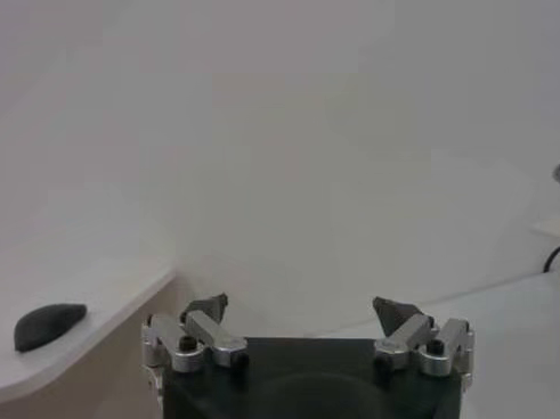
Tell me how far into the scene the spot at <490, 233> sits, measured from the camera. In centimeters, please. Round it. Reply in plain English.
The camera is separated from the spot at <490, 233> by 62 centimeters.
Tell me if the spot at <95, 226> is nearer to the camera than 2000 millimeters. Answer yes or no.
yes
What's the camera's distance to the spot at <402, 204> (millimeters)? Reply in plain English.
The depth of the spot at <402, 204> is 623 millimeters.
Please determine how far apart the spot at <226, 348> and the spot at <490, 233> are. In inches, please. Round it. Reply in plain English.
The real-world distance between the spot at <226, 348> and the spot at <490, 233> is approximately 24 inches.
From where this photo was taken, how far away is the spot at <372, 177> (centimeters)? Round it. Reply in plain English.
The camera sees the spot at <372, 177> at a depth of 62 centimeters.
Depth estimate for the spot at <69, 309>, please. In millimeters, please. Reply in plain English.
Relative to the camera, the spot at <69, 309> sits at a depth of 526 millimeters.
